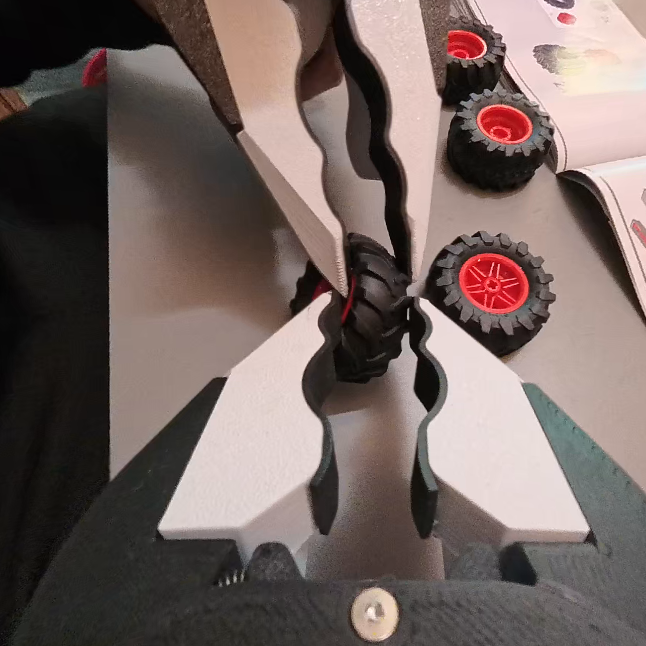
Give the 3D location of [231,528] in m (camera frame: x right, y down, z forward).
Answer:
(-0.013, 0.032, 0.065)

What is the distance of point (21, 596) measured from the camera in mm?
202

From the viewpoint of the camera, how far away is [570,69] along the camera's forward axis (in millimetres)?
255

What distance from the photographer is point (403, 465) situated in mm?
157

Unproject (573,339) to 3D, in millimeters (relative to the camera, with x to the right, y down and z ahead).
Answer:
(122, 8, 177)

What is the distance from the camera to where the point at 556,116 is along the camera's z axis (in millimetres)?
229

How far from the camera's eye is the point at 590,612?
4.4 centimetres

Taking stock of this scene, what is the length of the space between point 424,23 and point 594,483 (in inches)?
5.76

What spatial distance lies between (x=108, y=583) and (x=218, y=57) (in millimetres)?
132

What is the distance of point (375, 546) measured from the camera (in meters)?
0.145

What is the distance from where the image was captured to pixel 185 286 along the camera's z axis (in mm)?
200

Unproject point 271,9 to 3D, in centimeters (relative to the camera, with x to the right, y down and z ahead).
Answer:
(-1.3, -9.4, 12.7)

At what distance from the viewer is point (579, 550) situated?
0.178 ft

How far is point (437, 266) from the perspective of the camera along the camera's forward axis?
0.554 ft
